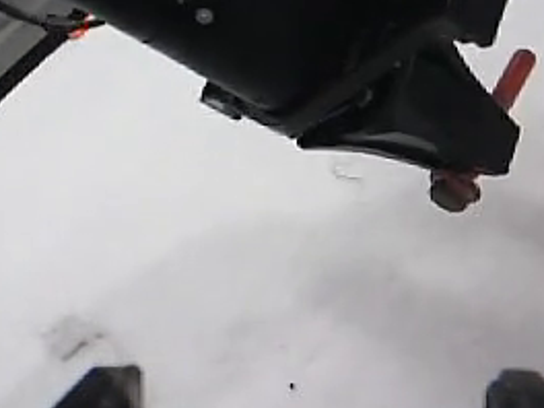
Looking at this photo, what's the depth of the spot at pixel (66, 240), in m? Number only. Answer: 0.596
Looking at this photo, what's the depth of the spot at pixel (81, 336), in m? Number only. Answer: 0.521
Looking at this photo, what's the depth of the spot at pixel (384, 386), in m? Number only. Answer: 0.391
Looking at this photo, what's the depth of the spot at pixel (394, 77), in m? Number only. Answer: 0.316
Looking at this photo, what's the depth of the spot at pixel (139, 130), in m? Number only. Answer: 0.642
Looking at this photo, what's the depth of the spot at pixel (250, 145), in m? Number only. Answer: 0.562
